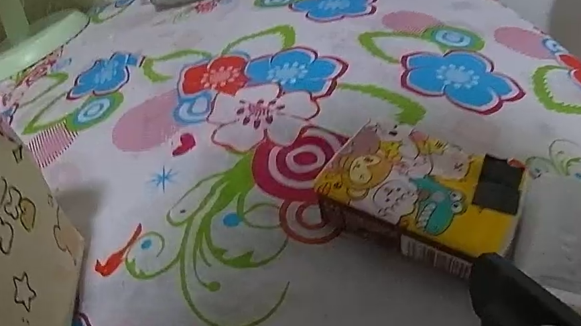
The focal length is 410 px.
**Which way should the camera pan to bring the yellow cartoon-printed tissue pack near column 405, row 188 to the middle of the frame: left or right?**
right

**If you had to point to where the yellow cartoon-printed tissue pack isn't, would you point left or right of centre?**
left

